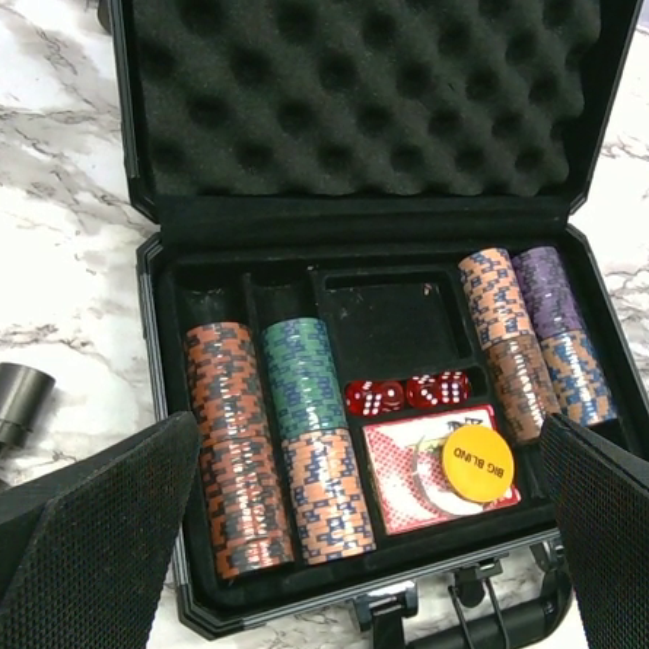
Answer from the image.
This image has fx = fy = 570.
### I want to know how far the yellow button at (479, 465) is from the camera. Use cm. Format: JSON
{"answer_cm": 34.6}

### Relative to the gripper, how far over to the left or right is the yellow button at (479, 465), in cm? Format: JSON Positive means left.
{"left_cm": -5.8}

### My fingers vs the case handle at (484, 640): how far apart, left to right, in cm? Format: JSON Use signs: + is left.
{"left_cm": -5.9}

